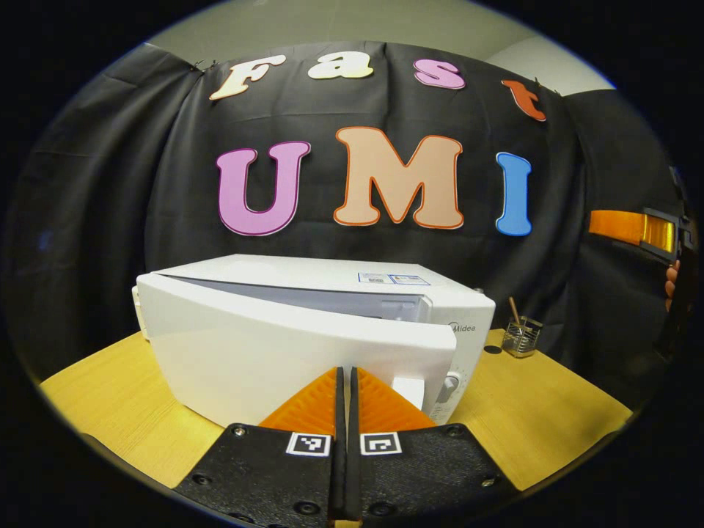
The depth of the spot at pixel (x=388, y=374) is 13.3 cm.
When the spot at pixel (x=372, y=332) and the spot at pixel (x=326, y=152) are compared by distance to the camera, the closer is the spot at pixel (x=372, y=332).
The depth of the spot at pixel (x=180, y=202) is 59.3 cm.
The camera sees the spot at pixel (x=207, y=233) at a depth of 61.4 cm.
